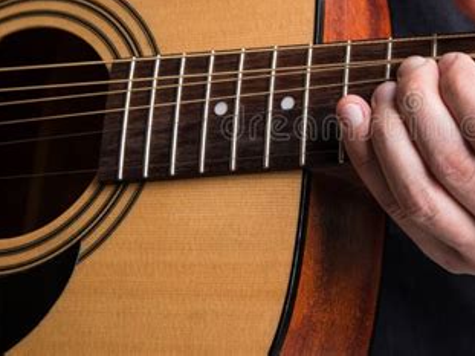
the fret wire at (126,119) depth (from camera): 572 mm
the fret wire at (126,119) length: 56 mm
